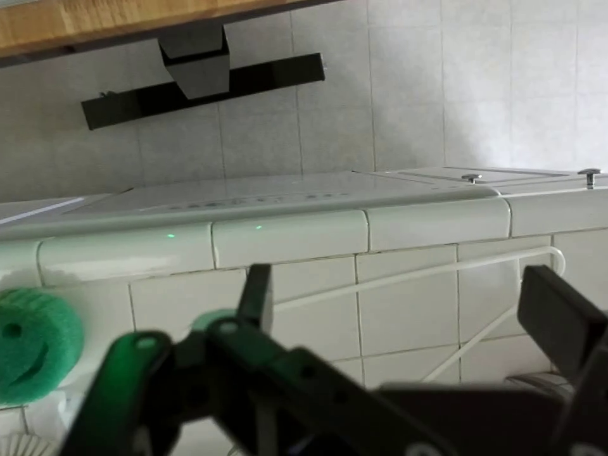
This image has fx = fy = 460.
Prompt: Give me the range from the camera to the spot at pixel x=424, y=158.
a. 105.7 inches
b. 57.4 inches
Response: b. 57.4 inches

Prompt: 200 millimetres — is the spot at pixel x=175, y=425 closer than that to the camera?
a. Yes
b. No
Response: a. Yes

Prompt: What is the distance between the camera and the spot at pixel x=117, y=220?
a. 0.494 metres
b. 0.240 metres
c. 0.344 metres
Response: a. 0.494 metres

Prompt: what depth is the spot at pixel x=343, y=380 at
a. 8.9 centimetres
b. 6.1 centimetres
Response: a. 8.9 centimetres

